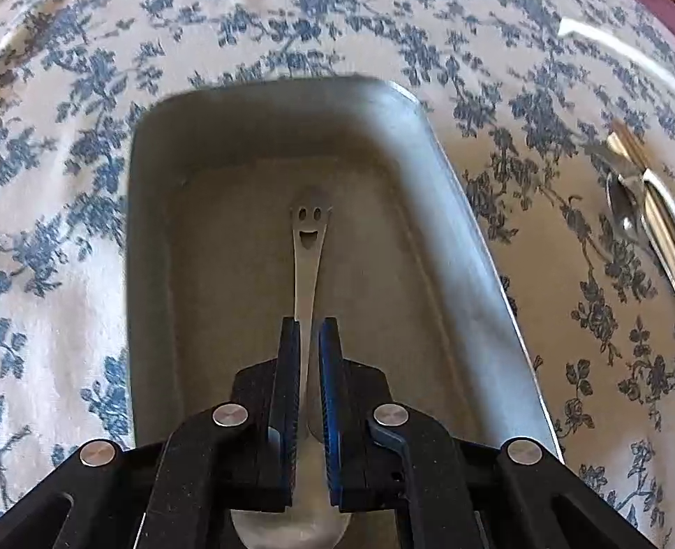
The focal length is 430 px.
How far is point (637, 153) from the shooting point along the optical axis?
0.799 ft

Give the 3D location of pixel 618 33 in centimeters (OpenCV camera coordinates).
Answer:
(34.5, -27.2, 37.2)

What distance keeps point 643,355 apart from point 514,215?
4.43 inches

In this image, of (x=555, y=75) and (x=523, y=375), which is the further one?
(x=555, y=75)

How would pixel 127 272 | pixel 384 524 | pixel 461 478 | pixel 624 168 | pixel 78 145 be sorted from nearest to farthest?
pixel 461 478 < pixel 127 272 < pixel 384 524 < pixel 78 145 < pixel 624 168

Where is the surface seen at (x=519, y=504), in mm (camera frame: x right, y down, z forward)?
(31, 39, 60)

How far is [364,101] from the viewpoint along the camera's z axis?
18.7cm

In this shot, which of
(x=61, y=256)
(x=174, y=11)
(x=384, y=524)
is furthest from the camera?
(x=174, y=11)

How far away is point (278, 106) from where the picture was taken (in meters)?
0.183

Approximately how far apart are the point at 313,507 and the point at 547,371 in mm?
126

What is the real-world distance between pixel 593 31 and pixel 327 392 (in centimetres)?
48.3

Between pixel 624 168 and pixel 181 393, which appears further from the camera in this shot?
pixel 624 168

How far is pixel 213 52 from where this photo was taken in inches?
10.05

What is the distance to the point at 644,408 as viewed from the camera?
0.178 meters

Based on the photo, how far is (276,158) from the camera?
21.1 cm

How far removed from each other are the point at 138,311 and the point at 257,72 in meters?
0.188

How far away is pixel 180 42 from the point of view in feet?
0.847

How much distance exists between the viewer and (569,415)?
0.175m

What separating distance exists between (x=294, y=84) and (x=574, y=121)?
22.0cm

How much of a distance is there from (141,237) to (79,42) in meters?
0.234

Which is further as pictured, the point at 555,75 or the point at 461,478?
the point at 555,75

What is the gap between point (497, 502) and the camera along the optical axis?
0.223 ft

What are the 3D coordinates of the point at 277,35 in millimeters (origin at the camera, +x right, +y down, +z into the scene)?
(-41, -169, 269)
